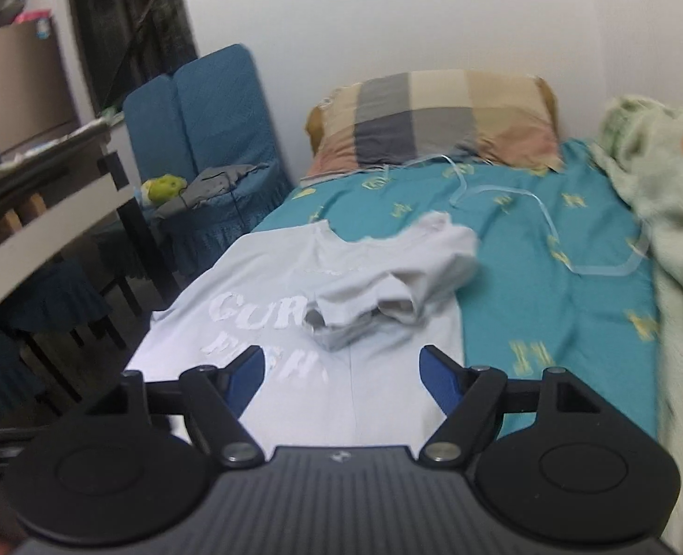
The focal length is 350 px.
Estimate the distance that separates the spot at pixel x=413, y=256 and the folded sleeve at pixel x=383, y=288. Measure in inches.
2.0
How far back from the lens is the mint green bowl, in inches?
No mint green bowl in view
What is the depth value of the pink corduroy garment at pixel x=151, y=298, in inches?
Not found
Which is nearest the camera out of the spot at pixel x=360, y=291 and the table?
spot at pixel x=360, y=291
